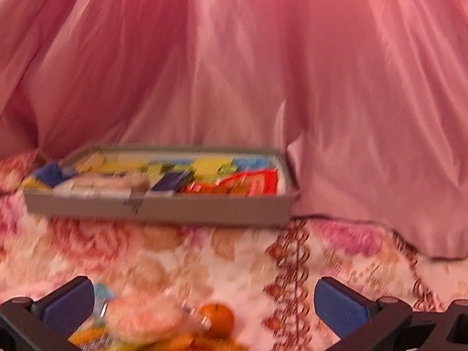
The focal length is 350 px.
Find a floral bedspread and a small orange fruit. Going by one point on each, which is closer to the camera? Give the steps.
Floral bedspread: at (364, 269), depth ≈ 34.6 cm
Small orange fruit: at (218, 318), depth ≈ 30.9 cm
Compare the depths: 30.9 < 34.6
Closer: small orange fruit
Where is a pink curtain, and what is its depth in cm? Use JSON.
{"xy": [294, 60], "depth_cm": 55.3}
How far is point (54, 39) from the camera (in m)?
0.505
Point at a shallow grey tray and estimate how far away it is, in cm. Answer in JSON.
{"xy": [155, 211], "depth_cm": 38.3}
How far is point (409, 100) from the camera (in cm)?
51.2
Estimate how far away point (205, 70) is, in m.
0.554
